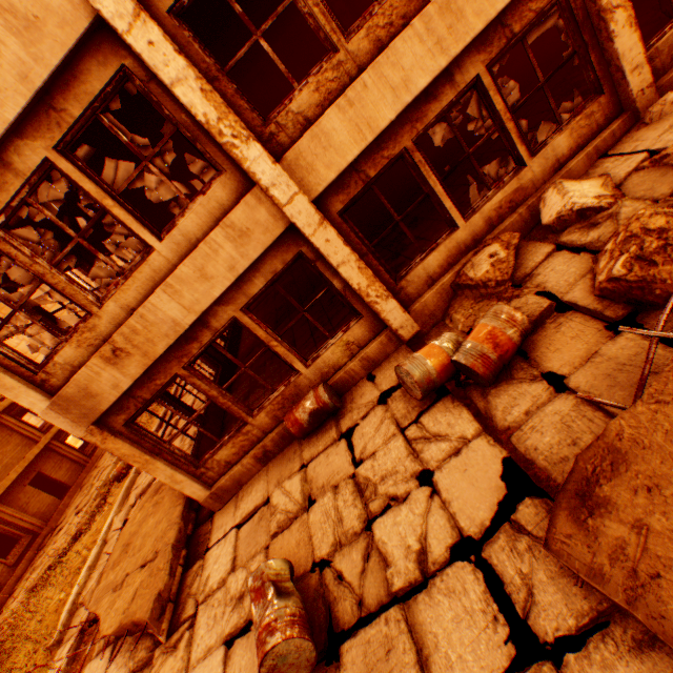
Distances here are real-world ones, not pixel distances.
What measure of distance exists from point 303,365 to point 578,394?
13.9 feet

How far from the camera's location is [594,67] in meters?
5.02

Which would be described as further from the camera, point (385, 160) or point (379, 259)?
point (379, 259)

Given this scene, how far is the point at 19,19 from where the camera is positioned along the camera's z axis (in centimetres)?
364

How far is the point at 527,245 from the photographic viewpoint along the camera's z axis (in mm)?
5375

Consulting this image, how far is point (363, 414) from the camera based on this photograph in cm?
539

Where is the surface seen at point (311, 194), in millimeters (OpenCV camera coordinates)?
(-354, -2043, 4824)

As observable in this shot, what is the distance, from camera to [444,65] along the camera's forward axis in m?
4.54

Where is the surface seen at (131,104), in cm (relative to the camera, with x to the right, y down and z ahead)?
(-383, -434, 630)

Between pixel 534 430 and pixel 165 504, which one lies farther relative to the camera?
pixel 165 504

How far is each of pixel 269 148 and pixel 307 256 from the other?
5.05 ft

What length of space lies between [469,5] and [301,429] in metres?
6.41

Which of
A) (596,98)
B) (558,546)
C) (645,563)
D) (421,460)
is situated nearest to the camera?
(645,563)

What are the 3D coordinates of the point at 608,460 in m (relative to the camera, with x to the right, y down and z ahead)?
(1.69, 0.77, 2.10)

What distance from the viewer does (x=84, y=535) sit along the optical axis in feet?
36.3

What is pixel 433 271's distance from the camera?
18.9 feet

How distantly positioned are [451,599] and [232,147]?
215 inches

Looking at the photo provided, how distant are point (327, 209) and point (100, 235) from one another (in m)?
8.87

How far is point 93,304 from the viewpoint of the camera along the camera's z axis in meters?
4.95

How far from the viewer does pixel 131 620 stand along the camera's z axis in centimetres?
521

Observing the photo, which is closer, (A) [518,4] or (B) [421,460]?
(B) [421,460]

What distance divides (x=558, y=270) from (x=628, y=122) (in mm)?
2983

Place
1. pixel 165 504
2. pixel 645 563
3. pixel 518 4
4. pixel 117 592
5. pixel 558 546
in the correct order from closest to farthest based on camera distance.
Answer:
1. pixel 645 563
2. pixel 558 546
3. pixel 518 4
4. pixel 117 592
5. pixel 165 504
